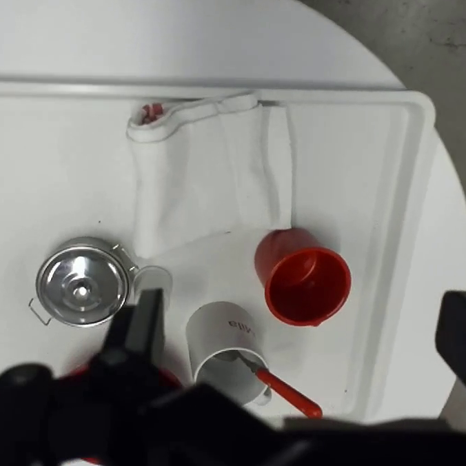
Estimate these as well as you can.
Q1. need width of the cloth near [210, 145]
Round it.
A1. about 17 centimetres

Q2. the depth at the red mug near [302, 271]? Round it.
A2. about 60 centimetres

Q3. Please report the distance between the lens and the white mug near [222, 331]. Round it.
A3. about 55 centimetres

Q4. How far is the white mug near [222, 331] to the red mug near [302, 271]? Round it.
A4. about 13 centimetres

